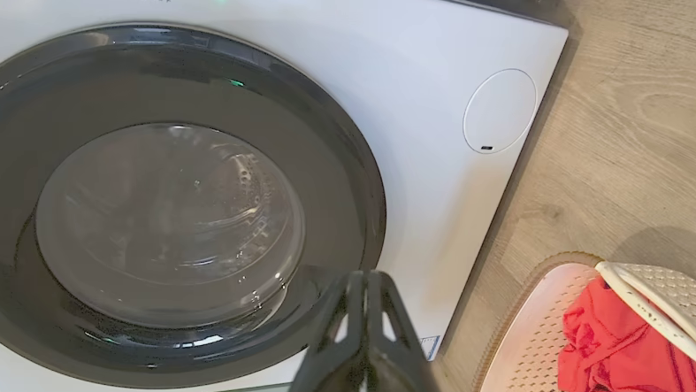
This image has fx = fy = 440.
What's the distance from my viewpoint to the spot at (x=629, y=182)? Tell me briefly.
Answer: Looks like 49.9 cm.
Find the distance between the spot at (x=505, y=376) and the camera. Tell me briefly.
Answer: 51.0 cm.
what depth is the spot at (x=432, y=95) at
Tell me briefly.
Answer: The spot at (x=432, y=95) sits about 53.6 cm away.
